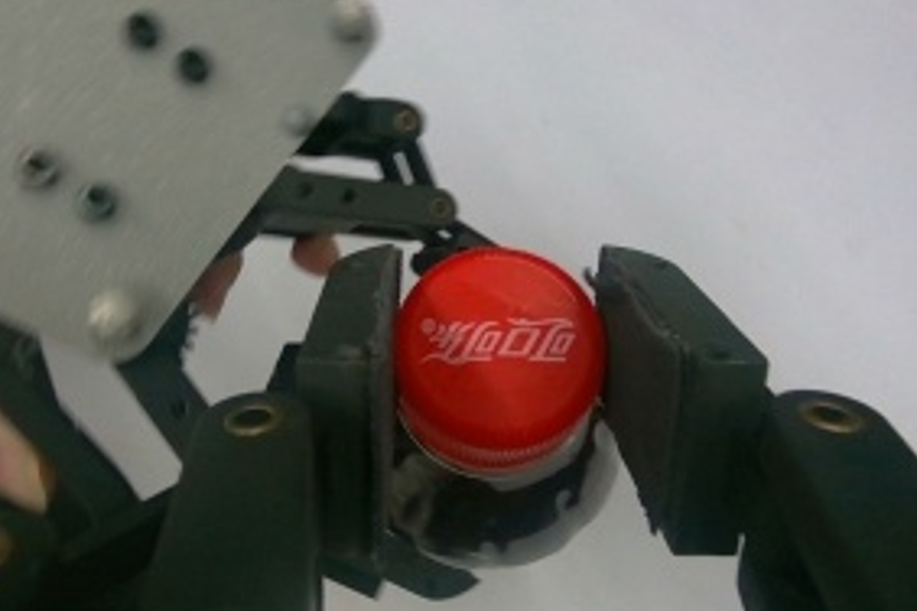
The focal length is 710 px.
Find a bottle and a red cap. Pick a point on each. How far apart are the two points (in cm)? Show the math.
Bottle: pixel (505, 450), depth ≈ 10.8 cm
Red cap: pixel (499, 329), depth ≈ 10.6 cm
Gap across the image ≈ 1.9 cm
Depth gap = 10.8 - 10.6 = 0.2 cm
Straight-line distance = √(gap across the image² + depth gap²) = √(1.9² + 0.2²) = 1.9 cm
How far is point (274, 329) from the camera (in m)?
0.32
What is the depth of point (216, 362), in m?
0.32
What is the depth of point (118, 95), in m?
0.09
